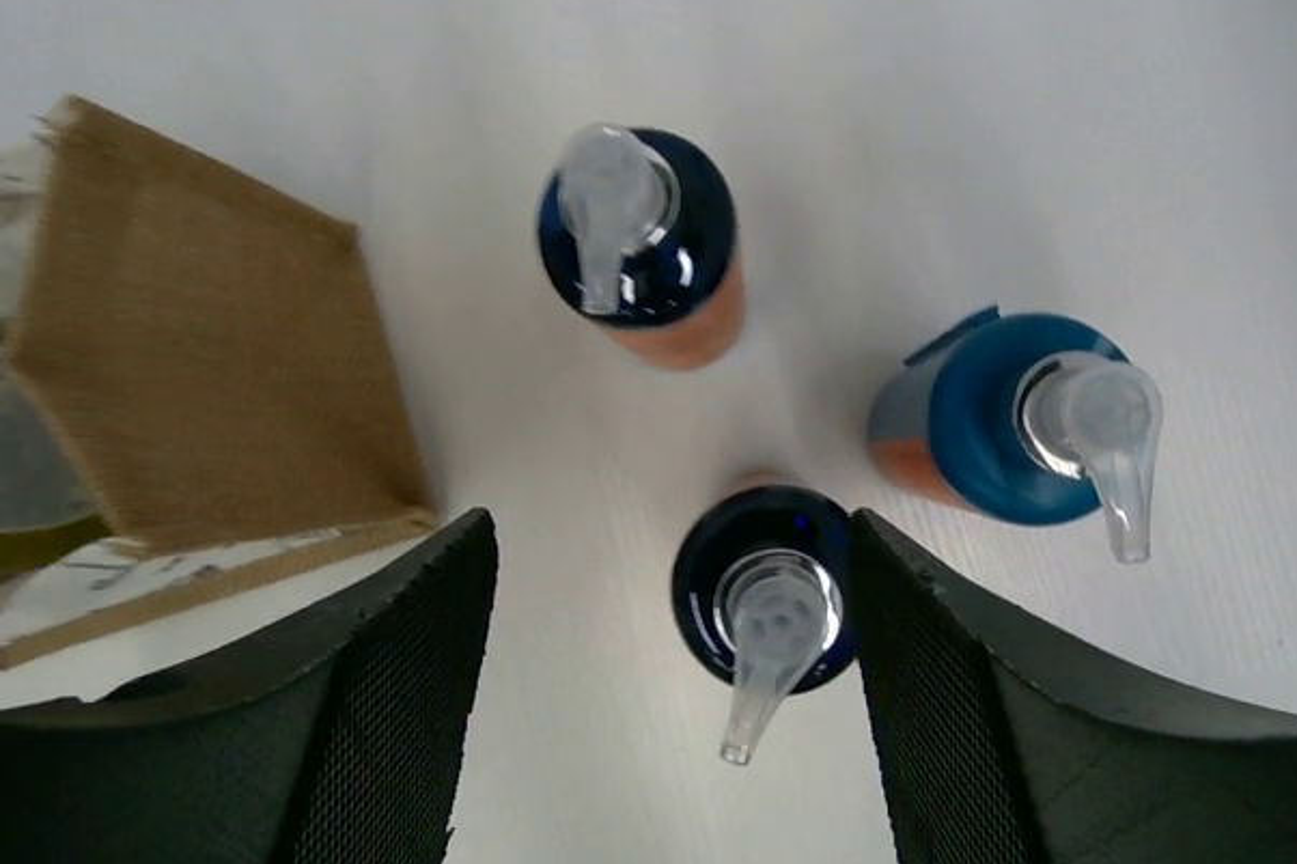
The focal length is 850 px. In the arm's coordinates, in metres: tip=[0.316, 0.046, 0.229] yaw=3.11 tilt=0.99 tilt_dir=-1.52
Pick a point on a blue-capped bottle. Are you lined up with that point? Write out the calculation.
Blue-capped bottle: pixel (1022, 421)
Spot straight below the gripper: (705, 516)
Gap right in the image ≈ 0.075 m
Gap up in the image ≈ 0.022 m
Image right, in the arm's axes = (cos(yaw), sin(yaw)) = (cos(3.11), sin(3.11)) = (-1.000, 0.032)
Image up, in the arm's axes = (-sin(yaw), cos(yaw)) = (-0.032, -1.000)
Move = gap right × image right + gap up × image up = 0.075 × (-1.000, 0.032) + 0.022 × (-0.032, -1.000) = (-0.076, -0.020) m
New position = tip + move = (0.316, 0.046) + (-0.076, -0.020) = (0.240, 0.026) m
Distance to move = √((-0.076)² + (-0.020)²) = 0.079 m
Lined up (within 0.02 m)? 0.079 ≥ 0.02, so no
